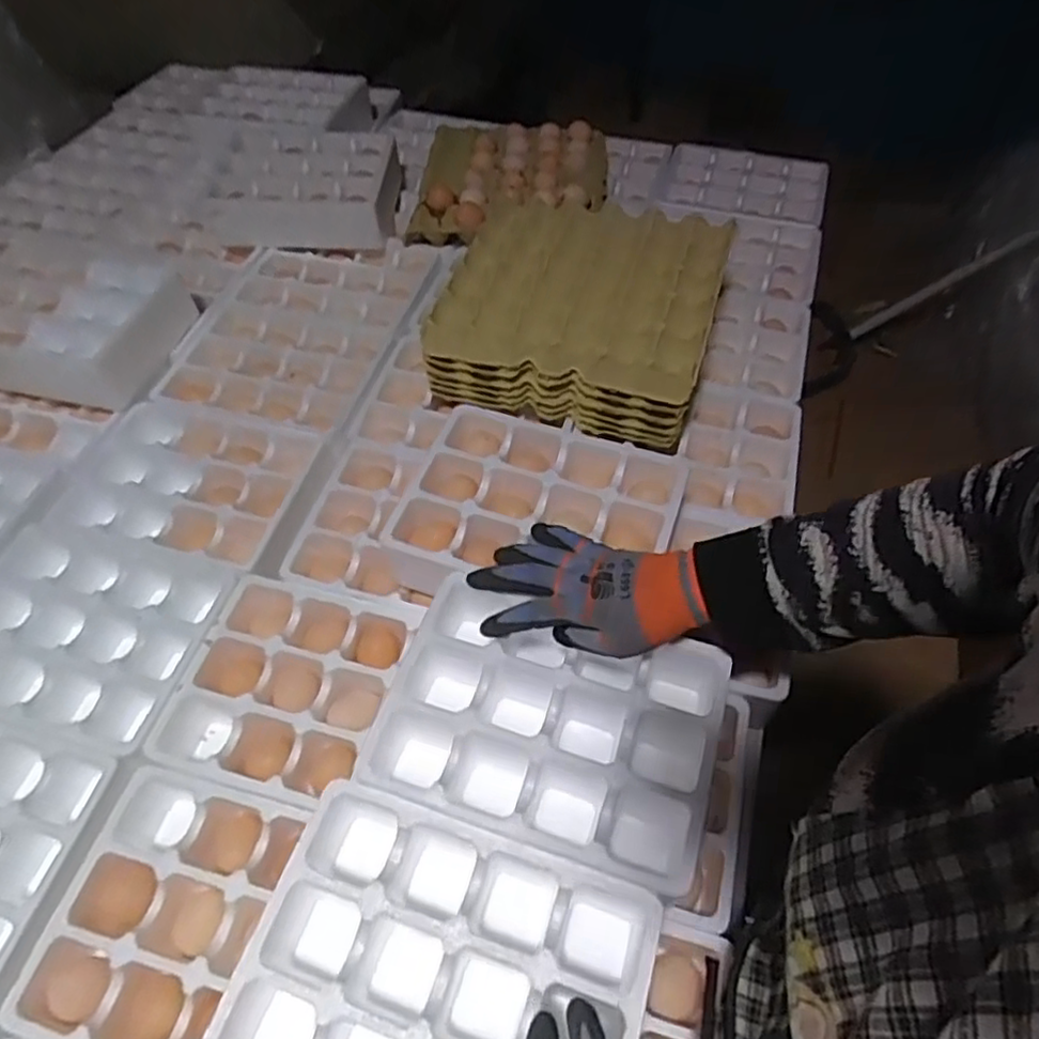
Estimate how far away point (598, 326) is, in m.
0.784
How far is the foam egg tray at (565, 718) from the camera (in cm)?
55.1
